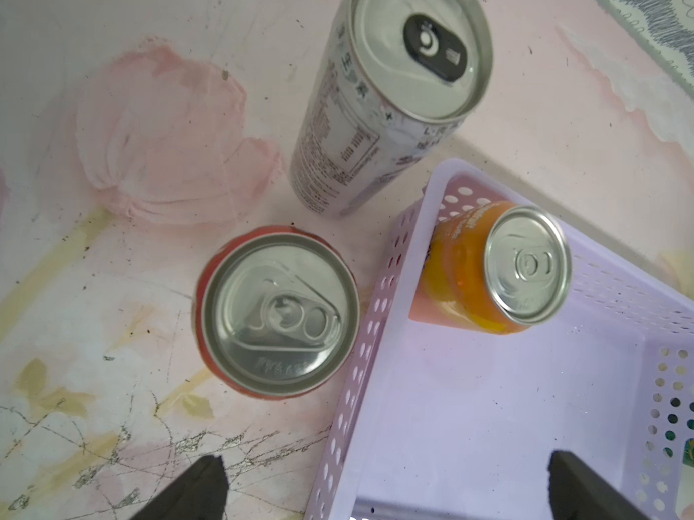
Going by the photo, to move the slim can near 277,297 to where the orange can near 498,270 is, would you go right or left?
right
Would you say the slim can near 277,297 is narrower than 33 mm? Yes or no?
No
Assess: is the orange can near 498,270 too wide for a finger spread of 160 mm? Yes or no?
No
